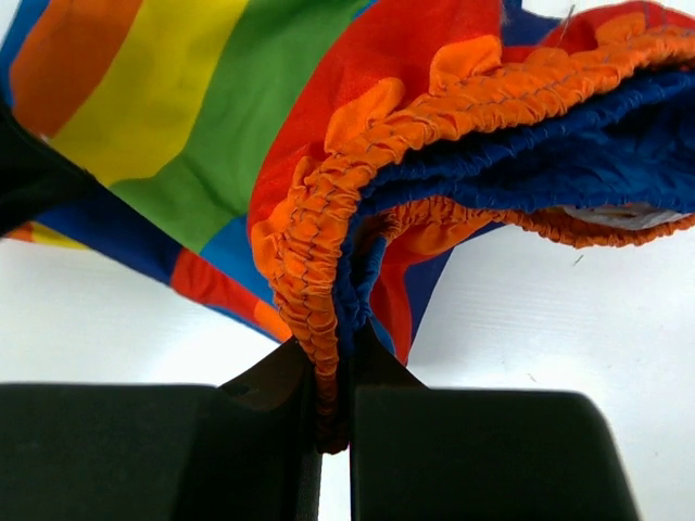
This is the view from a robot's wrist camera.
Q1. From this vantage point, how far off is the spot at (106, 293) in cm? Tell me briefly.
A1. I'd say 31.1 cm.

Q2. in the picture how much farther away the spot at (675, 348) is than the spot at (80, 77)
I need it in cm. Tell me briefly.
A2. Something like 4.6 cm.

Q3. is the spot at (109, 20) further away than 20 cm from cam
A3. yes

